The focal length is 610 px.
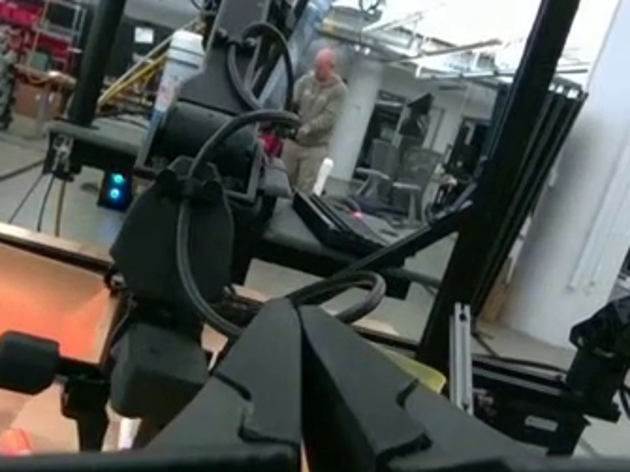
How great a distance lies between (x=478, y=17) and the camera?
462.4cm

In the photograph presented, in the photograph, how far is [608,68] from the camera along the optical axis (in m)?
3.797

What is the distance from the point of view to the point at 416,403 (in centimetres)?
7.1

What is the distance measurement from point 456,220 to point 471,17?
427.4 centimetres

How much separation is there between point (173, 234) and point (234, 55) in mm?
128

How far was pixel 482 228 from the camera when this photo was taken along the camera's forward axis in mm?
782

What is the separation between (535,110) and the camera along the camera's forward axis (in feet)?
2.486

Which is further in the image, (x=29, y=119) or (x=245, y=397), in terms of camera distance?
(x=29, y=119)

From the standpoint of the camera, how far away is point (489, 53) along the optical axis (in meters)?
4.697

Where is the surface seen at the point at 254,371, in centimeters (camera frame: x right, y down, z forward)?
(-0.8, 1.7, 7.7)

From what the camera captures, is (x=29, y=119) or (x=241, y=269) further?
(x=29, y=119)

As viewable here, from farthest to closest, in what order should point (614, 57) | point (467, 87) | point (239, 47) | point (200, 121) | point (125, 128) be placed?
point (467, 87)
point (614, 57)
point (125, 128)
point (239, 47)
point (200, 121)

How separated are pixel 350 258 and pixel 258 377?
39.73 inches

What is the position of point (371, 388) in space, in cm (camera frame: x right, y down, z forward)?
(0.7, 1.8, 7.5)

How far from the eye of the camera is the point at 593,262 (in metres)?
3.864

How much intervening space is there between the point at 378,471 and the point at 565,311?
4145 mm

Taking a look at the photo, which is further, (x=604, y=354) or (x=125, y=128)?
(x=125, y=128)

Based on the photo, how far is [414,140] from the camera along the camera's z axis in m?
4.674

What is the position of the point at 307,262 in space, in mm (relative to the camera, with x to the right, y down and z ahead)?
(-17, 46, 1090)

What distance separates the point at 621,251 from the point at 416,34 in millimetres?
2138

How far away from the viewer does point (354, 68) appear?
15.782 ft

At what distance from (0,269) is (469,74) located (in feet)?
14.846

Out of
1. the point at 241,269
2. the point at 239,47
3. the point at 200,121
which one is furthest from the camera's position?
the point at 241,269
